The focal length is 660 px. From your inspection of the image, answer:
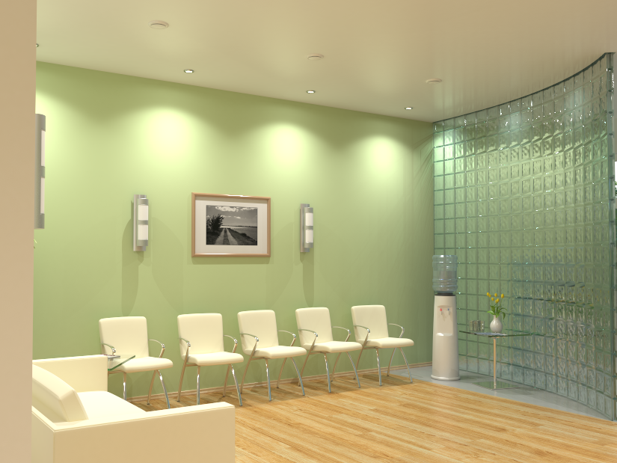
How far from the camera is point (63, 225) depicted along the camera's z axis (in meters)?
6.36

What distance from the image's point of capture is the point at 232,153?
7.46 metres

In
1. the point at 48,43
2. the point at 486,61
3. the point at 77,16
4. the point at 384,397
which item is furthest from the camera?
the point at 384,397

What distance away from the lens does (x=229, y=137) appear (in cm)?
745

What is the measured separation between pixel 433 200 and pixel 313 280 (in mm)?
2295

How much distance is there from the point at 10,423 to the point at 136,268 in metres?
4.57

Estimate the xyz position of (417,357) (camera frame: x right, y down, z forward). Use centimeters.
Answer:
(147, 171, 899)

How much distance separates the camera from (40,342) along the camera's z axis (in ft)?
20.4

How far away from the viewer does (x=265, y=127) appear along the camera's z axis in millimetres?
7726

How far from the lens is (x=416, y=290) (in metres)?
9.01

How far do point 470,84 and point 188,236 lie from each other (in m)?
3.47

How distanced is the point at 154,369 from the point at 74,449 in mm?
3322

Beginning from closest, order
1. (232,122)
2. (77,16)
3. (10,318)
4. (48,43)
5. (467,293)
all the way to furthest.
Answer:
(10,318), (77,16), (48,43), (232,122), (467,293)

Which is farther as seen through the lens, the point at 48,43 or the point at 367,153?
the point at 367,153

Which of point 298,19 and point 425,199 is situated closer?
point 298,19

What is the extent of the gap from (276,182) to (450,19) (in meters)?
3.11

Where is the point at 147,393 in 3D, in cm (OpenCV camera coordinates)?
(-166, 167, 679)

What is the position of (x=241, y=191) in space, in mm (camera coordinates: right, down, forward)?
(-756, -458, 7514)

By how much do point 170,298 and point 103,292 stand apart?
73 centimetres

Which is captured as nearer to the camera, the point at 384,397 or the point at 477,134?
the point at 384,397

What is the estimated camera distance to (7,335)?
7.45 feet

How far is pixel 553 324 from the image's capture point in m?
7.28

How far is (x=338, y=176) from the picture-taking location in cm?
831
